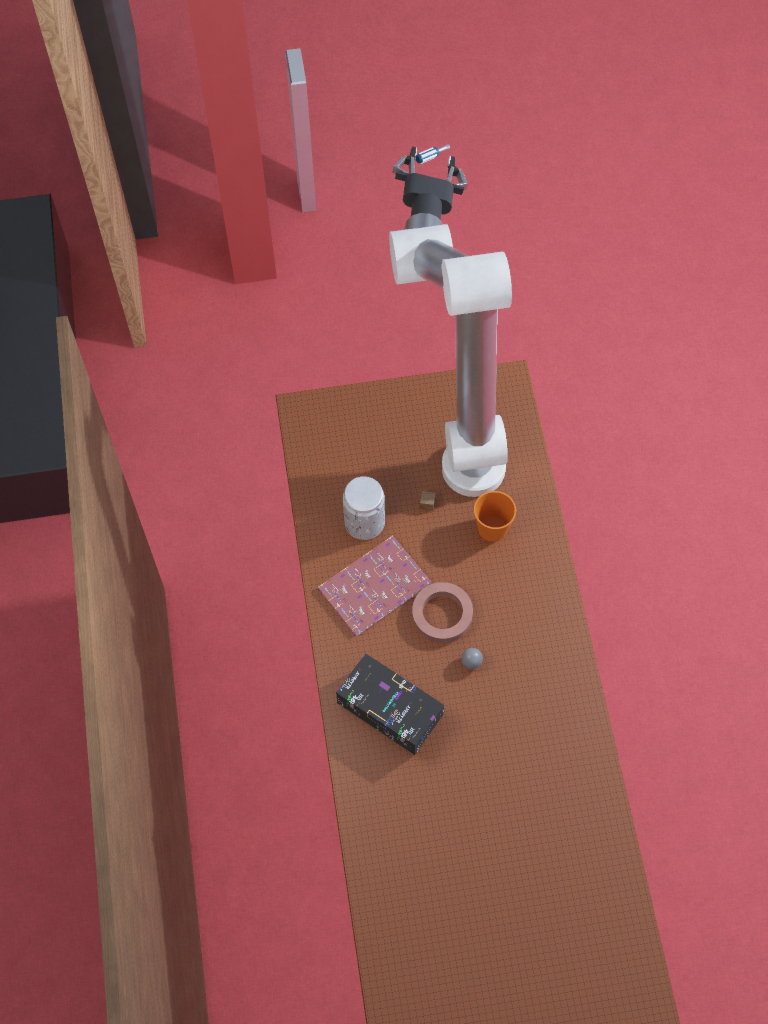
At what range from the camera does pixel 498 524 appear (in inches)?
114.95

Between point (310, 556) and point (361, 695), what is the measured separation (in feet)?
1.063

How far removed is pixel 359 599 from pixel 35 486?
128.5cm

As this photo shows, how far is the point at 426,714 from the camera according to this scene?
2.695m

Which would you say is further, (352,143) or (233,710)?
(352,143)

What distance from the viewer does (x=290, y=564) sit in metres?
3.890

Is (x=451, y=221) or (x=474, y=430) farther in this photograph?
(x=451, y=221)

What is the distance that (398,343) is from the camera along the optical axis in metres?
4.179

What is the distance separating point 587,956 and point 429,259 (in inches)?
48.59

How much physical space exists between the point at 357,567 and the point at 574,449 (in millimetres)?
1313

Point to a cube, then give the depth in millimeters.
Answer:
(427,500), 2918 millimeters

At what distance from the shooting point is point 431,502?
2.917m

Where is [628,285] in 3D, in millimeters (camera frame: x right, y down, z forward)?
(693, -642, 4257)

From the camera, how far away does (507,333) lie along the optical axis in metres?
4.191

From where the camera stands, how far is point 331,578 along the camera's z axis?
286.5 cm

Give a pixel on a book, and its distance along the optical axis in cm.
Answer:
[374,585], 285.8 cm

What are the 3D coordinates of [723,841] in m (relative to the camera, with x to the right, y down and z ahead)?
(0.807, 0.783, 3.568)

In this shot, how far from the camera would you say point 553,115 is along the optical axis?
4.526 metres

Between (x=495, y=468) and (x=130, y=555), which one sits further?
(x=130, y=555)
